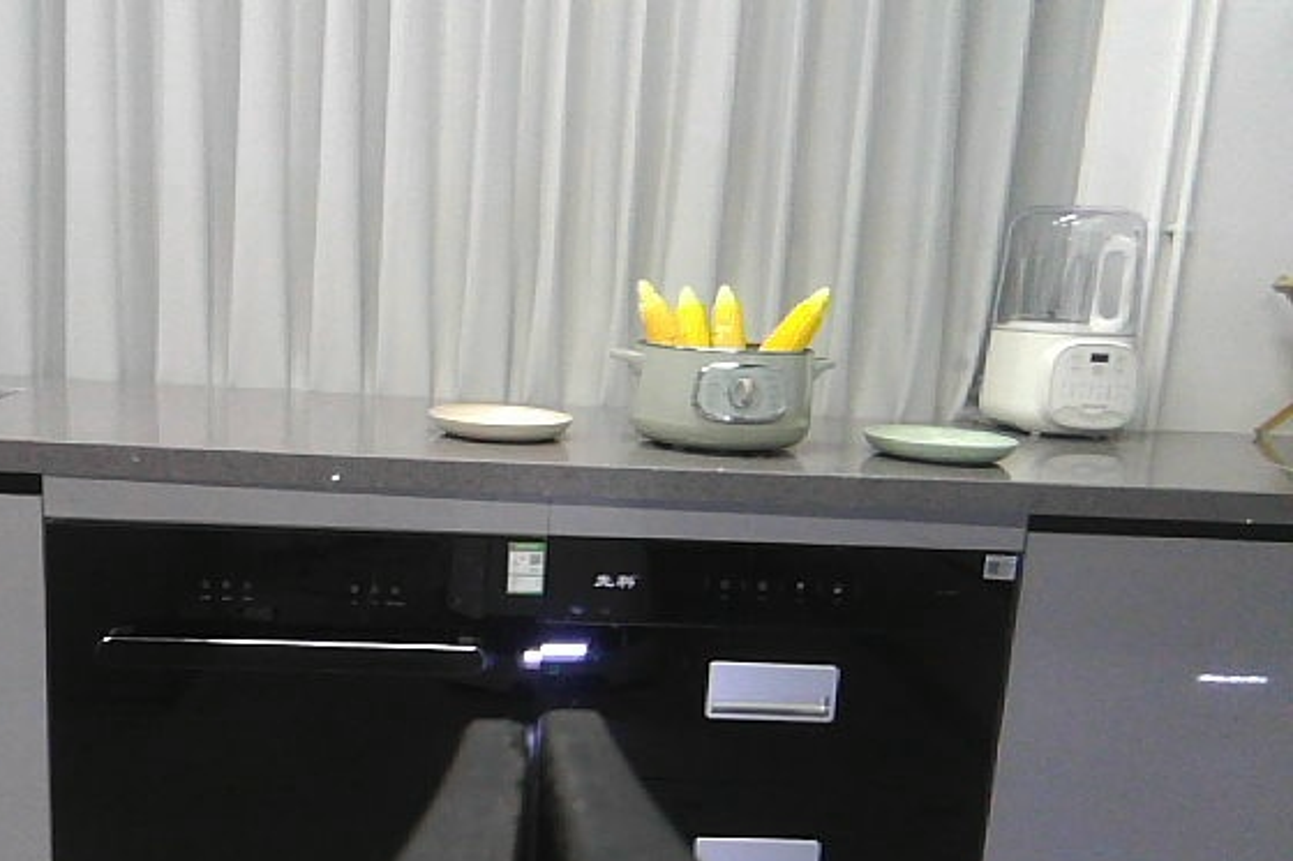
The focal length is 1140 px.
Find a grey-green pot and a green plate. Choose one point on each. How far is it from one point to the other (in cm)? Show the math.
Grey-green pot: at (719, 400), depth: about 142.2 cm
Green plate: at (940, 444), depth: about 148.3 cm
Difference in the image plane: about 30.0 cm
Depth difference = 148.3 - 142.2 = 6.1 cm
Straight-line distance = sqrt(difference in the image plane^2 + depth difference^2) = sqrt(30.0^2 + 6.1^2) = 30.6 cm
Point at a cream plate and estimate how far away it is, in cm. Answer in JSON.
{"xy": [499, 423], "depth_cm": 156.2}
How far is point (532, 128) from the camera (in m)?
1.876
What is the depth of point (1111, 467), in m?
1.528
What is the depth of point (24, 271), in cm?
188.6
